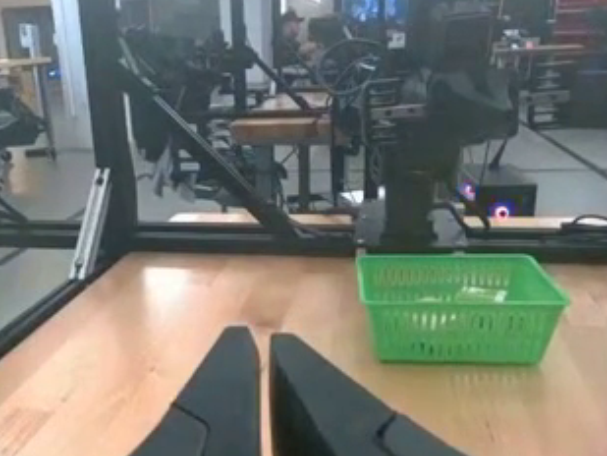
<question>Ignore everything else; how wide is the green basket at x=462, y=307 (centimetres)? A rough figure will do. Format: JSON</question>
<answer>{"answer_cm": 14}</answer>
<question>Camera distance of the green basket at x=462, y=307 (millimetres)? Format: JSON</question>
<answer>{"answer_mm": 475}</answer>
